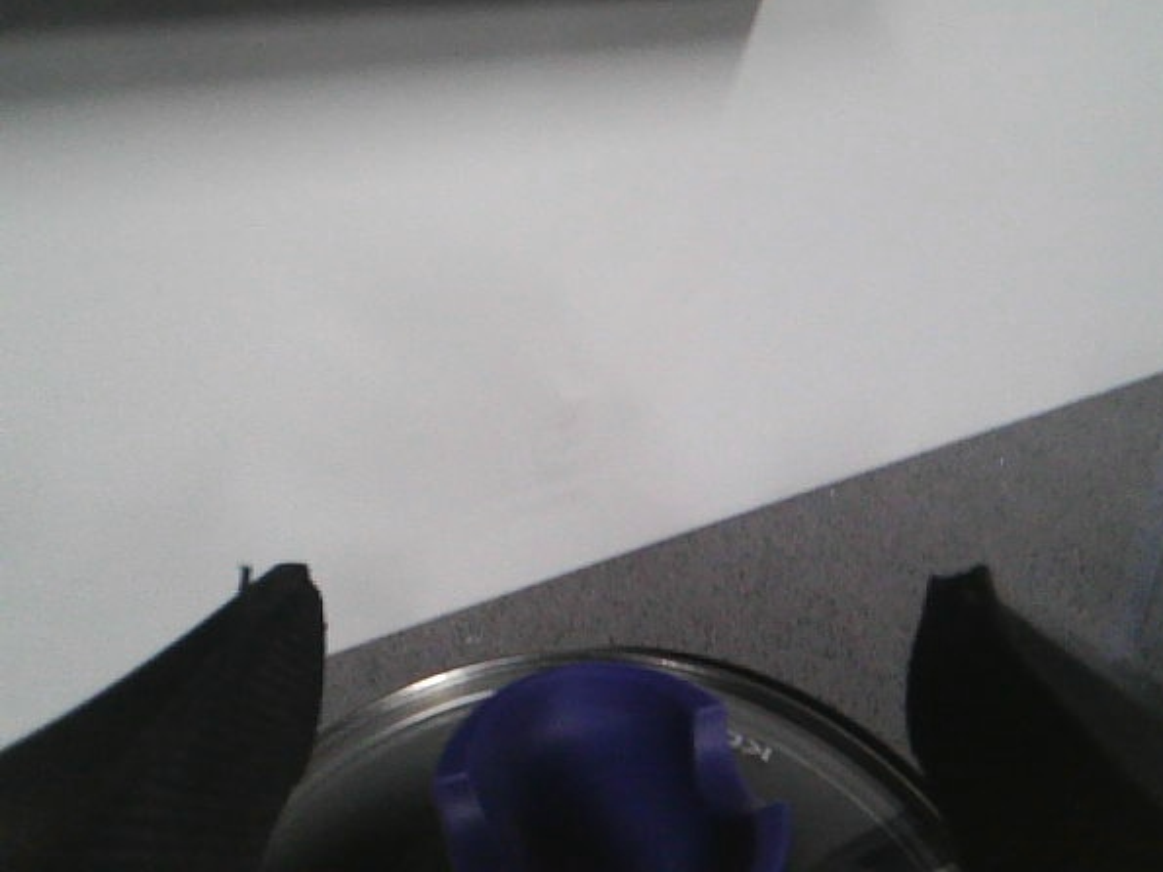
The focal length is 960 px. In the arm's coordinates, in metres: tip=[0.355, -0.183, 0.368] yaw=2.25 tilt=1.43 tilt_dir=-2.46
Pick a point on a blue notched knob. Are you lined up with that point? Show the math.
Blue notched knob: pixel (604, 775)
Where the gripper would land, going straight down: below the image
Offset right in the image ≈ -0.004 m
Offset up in the image ≈ 0.034 m
Image right, in the arm's axes = (cos(yaw), sin(yaw)) = (cos(2.25), sin(2.25)) = (-0.628, 0.778)
Image up, in the arm's axes = (-sin(yaw), cos(yaw)) = (-0.778, -0.628)
Move = offset right · image right + offset up · image up = -0.004 · (-0.628, 0.778) + 0.034 · (-0.778, -0.628) = (-0.024, -0.024) m
Target = tip + move = (0.355, -0.183) + (-0.024, -0.024) = (0.331, -0.207) m
Distance to move = √((-0.024)² + (-0.024)²) = 0.034 m
Lined up (within 0.02 m)? 0.034 ≥ 0.02, so no
